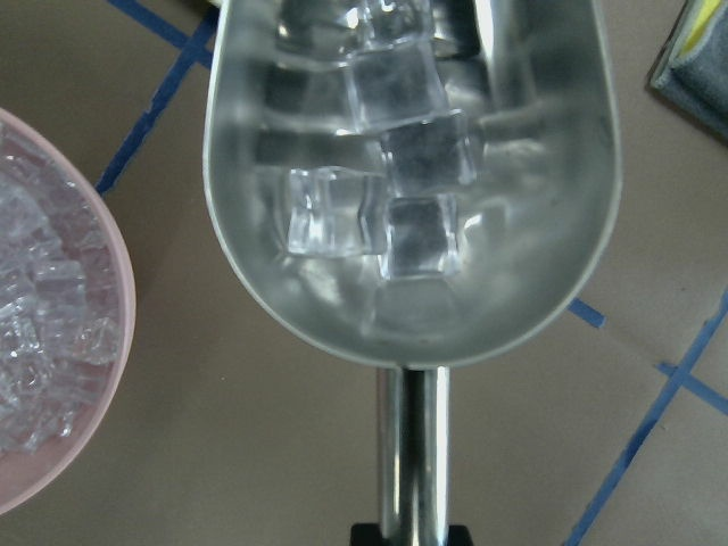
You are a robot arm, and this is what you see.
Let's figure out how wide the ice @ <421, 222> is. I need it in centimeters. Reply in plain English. The width of the ice @ <421, 222> is 1.9 centimeters.
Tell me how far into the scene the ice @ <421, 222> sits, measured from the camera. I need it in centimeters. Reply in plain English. The ice @ <421, 222> sits 14.2 centimeters from the camera.
